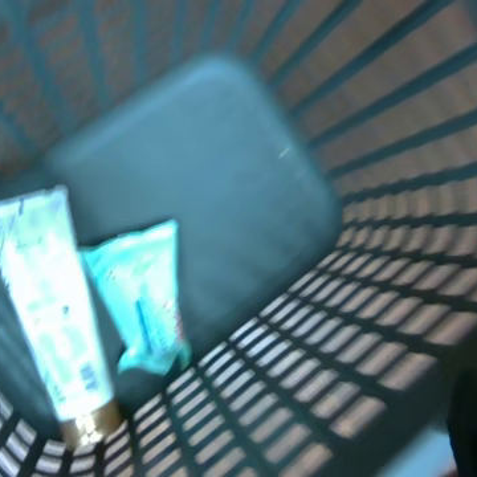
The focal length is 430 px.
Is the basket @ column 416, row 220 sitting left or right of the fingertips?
I'd say right.

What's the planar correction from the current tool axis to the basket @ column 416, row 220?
The gripper should go 150 millimeters right and 56 millimeters down.

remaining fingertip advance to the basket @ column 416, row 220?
Approx. 224 millimeters.

